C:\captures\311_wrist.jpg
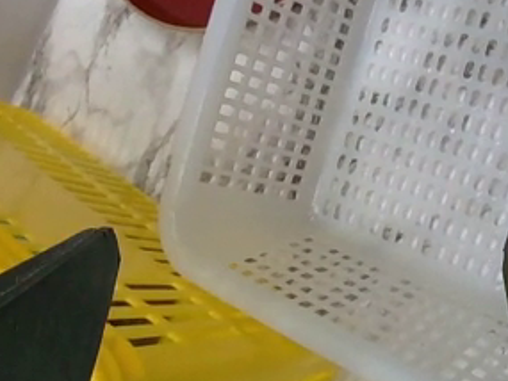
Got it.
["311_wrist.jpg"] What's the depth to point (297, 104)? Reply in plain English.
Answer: Looks like 447 mm.
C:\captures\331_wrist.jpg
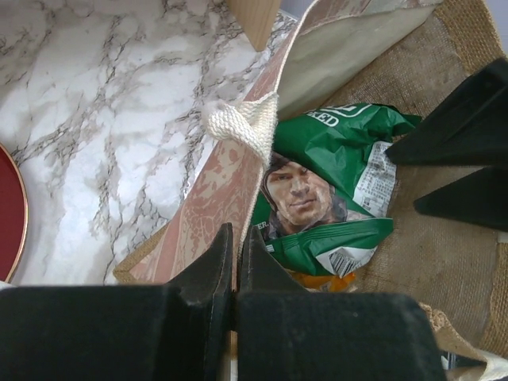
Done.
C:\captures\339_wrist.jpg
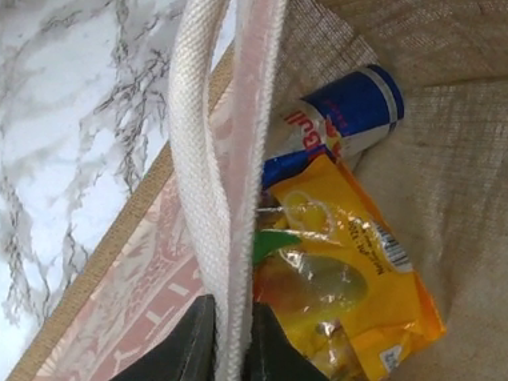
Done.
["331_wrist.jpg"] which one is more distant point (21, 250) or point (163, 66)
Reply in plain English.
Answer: Point (163, 66) is the farther one.
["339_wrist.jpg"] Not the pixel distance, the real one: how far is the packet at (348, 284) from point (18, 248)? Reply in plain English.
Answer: 259 mm or so.
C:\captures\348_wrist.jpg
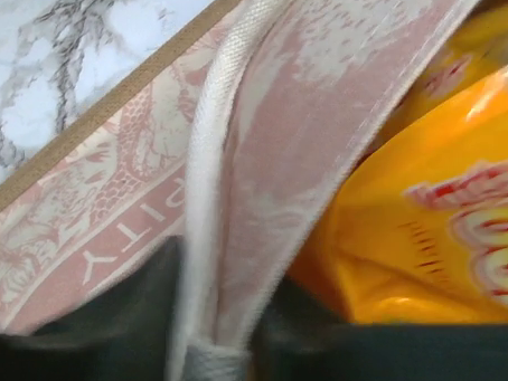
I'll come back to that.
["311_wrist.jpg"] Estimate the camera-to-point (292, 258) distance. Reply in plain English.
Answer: 425 mm, roughly.
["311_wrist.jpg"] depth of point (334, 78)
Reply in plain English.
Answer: 459 mm.
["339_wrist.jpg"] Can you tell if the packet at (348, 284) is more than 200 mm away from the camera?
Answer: yes
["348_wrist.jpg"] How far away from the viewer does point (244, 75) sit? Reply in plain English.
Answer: It's about 141 mm away.
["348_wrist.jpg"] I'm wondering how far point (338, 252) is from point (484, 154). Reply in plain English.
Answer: My estimate is 40 mm.
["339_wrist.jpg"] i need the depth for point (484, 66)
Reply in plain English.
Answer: That's 307 mm.
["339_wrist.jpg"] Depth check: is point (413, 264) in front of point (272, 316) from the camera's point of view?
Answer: no
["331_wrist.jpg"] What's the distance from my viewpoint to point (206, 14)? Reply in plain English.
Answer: It's roughly 512 mm from the lens.
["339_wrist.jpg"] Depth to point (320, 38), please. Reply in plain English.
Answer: About 358 mm.
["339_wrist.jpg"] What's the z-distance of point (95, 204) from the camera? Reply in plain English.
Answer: The depth is 414 mm.
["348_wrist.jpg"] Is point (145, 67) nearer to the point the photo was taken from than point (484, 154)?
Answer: no
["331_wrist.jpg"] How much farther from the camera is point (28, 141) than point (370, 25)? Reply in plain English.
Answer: Roughly 140 mm farther from the camera.
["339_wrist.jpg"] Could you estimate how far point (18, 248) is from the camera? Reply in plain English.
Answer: 401 mm or so.
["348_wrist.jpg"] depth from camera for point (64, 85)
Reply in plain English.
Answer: 373 mm.
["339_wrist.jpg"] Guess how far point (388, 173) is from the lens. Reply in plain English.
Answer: Maybe 352 mm.
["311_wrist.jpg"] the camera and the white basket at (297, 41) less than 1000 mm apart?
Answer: yes
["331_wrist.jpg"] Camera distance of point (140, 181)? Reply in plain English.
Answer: I'd say 387 mm.
